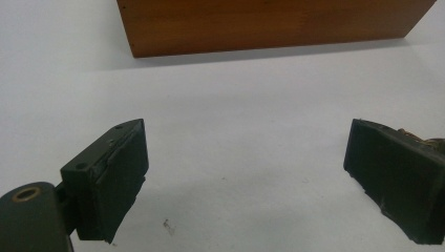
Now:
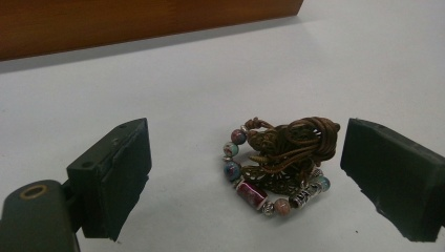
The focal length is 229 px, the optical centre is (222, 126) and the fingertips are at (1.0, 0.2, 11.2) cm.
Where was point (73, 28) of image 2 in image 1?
[220, 34]
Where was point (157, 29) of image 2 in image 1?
[282, 41]
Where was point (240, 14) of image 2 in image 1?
[355, 33]
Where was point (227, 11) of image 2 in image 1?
[344, 29]
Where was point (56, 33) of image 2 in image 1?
[206, 36]
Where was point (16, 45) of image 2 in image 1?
[174, 44]
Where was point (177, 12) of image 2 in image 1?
[304, 27]
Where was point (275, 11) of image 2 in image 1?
[386, 32]
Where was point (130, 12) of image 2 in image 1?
[268, 24]
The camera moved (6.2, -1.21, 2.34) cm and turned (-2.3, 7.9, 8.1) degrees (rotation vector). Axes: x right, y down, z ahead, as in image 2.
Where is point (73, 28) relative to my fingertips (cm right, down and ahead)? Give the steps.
Same point in image 1: (220, 34)
Lens distortion: small
Without the rotation = (220, 34) rotated by (2.3, -7.9, -8.1) degrees = (174, 25)
Disparity in x = 174 − 73 = 101 px
Pixels from centre = 174 − 222 = -48 px
Depth = (focal length × move right − pixels from centre × move ahead) / disparity = (229 × 6.2 − (-48) × 2.34) / 101 = (1419.8 − (-112.32)) / 101 = 1532.12 / 101 = 15.2 cm
Right of the camera = (x − centre x) × depth / focal length = (73 − 222) × 15.2 / 229 = -9.9 cm
Down from the camera = (y − centre y) × depth / focal length = (28 − 126) × 15.2 / 229 = -6.5 cm
Offset = (right, down, depth) − fingertips = (-9.9, -6.5, 15.2) − (1.0, 0.2, 11.2) = (-10.9, -6.7, 4.0) cm
Between the fingers? no
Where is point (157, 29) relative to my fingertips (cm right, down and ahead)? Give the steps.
Same point in image 1: (282, 41)
Lens distortion: small
Without the rotation = (282, 41) rotated by (2.3, -7.9, -8.1) degrees = (237, 27)
Disparity in x = 237 − 157 = 80 px
Pixels from centre = 237 − 222 = 15 px
Depth = (focal length × move right − pixels from centre × move ahead) / disparity = (229 × 6.2 − 15 × 2.34) / 80 = (1419.8 − 35.1) / 80 = 1384.7 / 80 = 17.3 cm
Right of the camera = (x − centre x) × depth / focal length = (157 − 222) × 17.3 / 229 = -4.9 cm
Down from the camera = (y − centre y) × depth / focal length = (29 − 126) × 17.3 / 229 = -7.3 cm
Offset = (right, down, depth) − fingertips = (-4.9, -7.3, 17.3) − (1.0, 0.2, 11.2) = (-5.9, -7.5, 6.1) cm
Between the fingers? no
